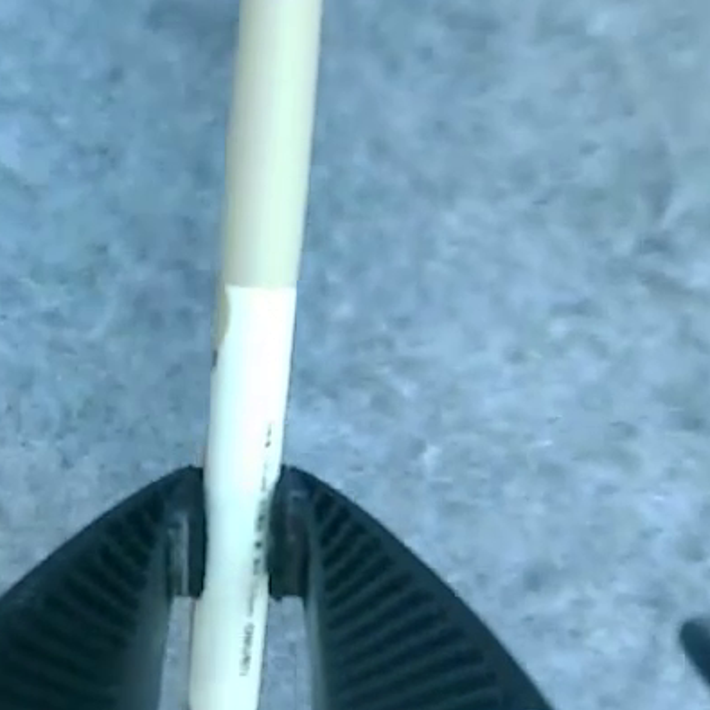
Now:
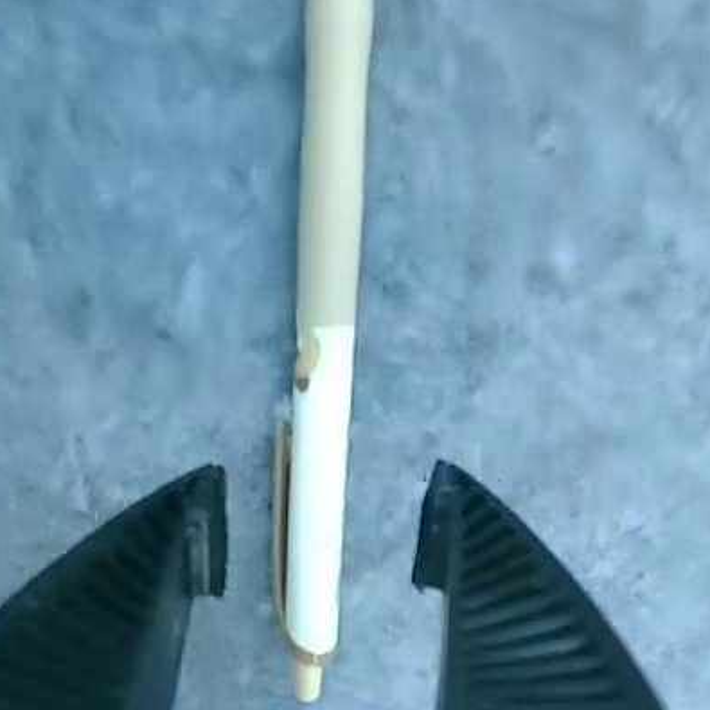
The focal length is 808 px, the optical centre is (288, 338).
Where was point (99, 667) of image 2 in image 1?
on the gripper
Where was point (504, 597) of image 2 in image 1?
on the gripper
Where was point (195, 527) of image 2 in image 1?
on the gripper
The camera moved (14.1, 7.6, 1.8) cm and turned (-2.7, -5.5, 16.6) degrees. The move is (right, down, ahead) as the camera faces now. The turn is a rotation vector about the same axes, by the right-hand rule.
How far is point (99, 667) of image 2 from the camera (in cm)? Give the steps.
Match in image 1: it moves with the camera, so can't triangulate
Estimated depth: about 8.8 cm
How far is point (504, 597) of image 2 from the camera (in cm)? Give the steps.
Match in image 1: it moves with the camera, so can't triangulate
Estimated depth: about 9.8 cm
